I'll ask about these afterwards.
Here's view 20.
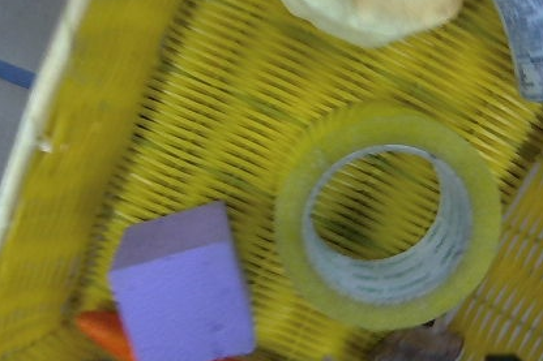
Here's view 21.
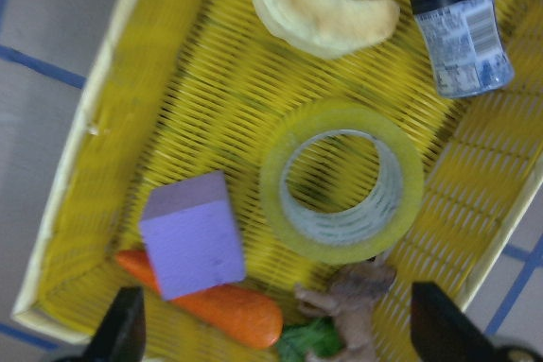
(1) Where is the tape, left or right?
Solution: Right
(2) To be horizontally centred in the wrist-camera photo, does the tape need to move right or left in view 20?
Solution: Left
